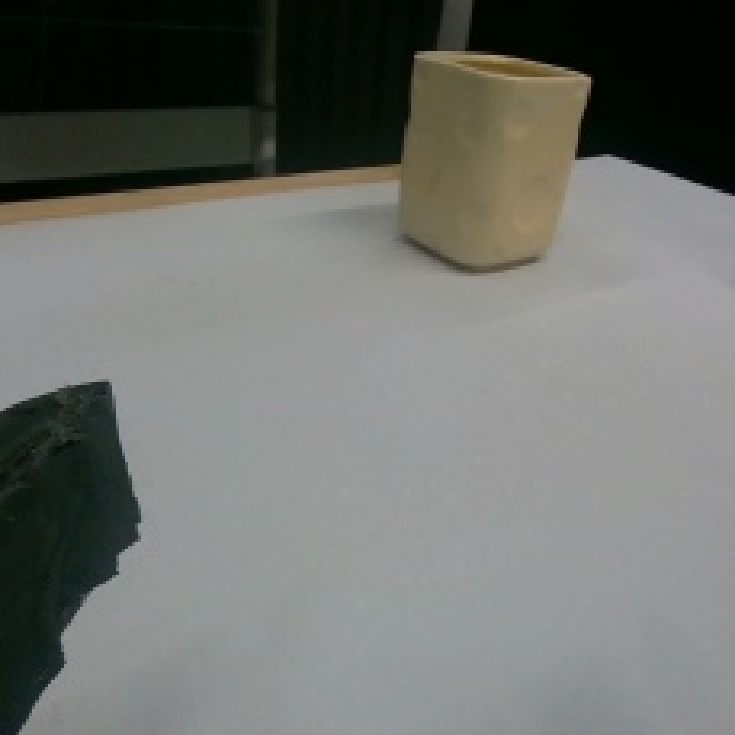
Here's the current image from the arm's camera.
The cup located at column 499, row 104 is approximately 9.7 centimetres in width.
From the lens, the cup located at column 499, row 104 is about 36.0 centimetres away.
